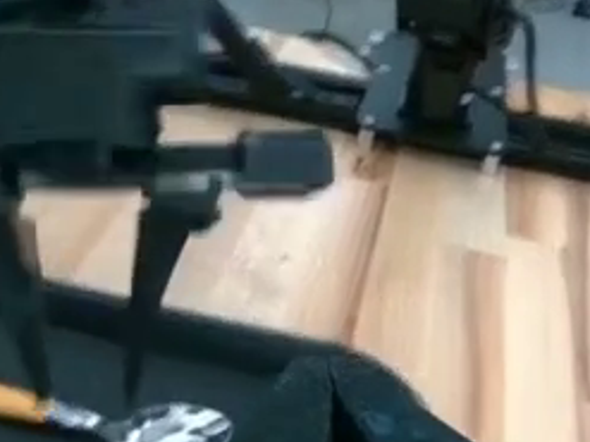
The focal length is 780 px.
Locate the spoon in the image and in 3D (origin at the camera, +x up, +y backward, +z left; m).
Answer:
(170,433), at (-0.110, -0.392, 0.064)

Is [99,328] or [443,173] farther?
[443,173]

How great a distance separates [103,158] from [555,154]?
49.5cm

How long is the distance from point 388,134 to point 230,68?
0.544 ft

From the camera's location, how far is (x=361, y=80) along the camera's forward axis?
74.3 centimetres

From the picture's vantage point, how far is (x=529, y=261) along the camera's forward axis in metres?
0.563

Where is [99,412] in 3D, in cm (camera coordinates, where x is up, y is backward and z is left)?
(-10.3, -40.7, 10.6)

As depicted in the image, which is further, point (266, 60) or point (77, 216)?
point (266, 60)

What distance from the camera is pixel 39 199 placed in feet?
1.822

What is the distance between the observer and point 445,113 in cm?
66.6

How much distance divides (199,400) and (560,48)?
298.5 cm

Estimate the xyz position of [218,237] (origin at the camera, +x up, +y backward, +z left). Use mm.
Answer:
(-12, -543, 54)

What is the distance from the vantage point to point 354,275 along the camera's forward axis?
0.529 m

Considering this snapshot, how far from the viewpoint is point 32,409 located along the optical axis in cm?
39.8

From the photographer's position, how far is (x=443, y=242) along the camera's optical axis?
0.570 m

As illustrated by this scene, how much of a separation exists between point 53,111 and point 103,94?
0.018 metres

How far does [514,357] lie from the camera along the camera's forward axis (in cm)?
48.2

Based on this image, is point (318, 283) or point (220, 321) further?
point (318, 283)
